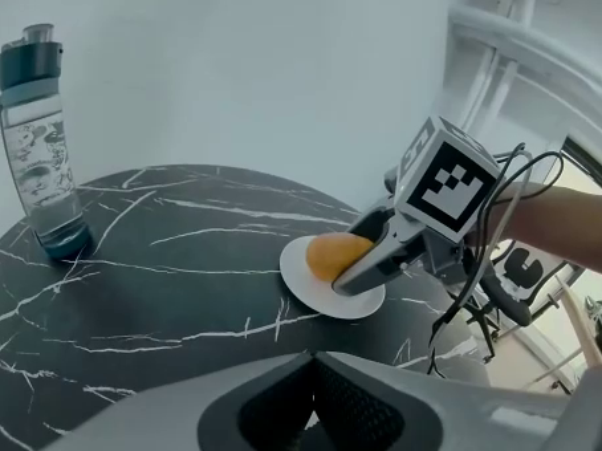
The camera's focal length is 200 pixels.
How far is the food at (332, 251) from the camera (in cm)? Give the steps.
Physical size ~ 6.1 cm
Edges: (311, 270), (351, 235)
Apparent size = sqrt((351 - 311)**2 + (270 - 235)**2) = 53 px
Depth = focal length * physical size / apparent size = 200 * 6.1 / 53 = 23.0 cm
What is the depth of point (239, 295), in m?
0.214
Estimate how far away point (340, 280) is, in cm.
21.4
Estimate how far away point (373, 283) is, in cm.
19.9
